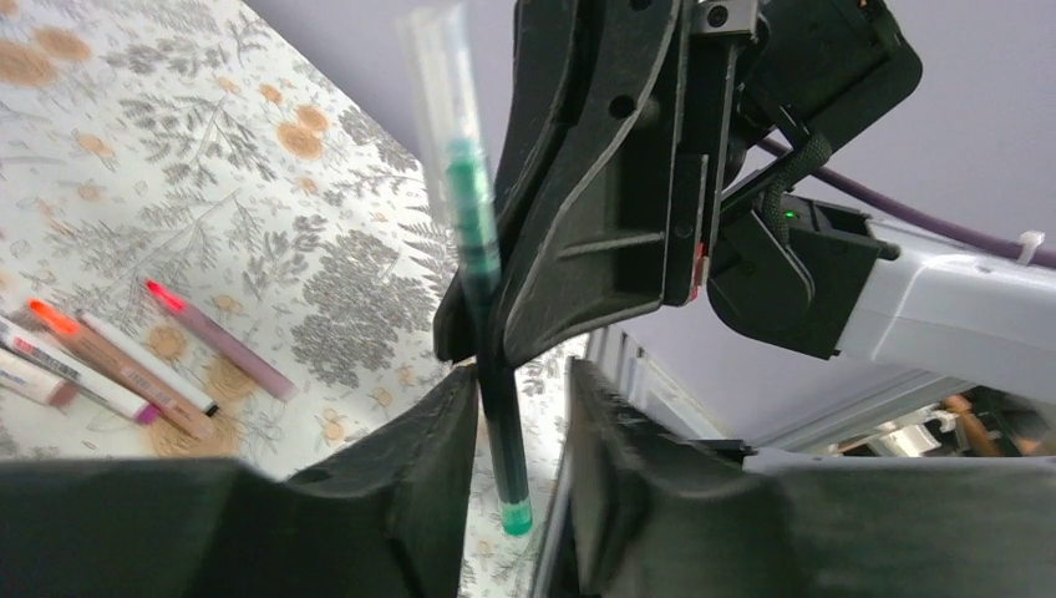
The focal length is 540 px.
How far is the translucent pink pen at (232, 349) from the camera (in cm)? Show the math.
Actual span ≈ 10.5 cm
Edge pixels: (146, 282), (292, 396)
Span in pixels = √((292 − 146)² + (396 − 282)²) = 185 px
Distance = focal length × actual span ÷ span in pixels = 540 × 10.5 ÷ 185 = 30.6 cm
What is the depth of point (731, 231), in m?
0.227
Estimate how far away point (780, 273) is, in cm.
22.7
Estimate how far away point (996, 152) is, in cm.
47.3
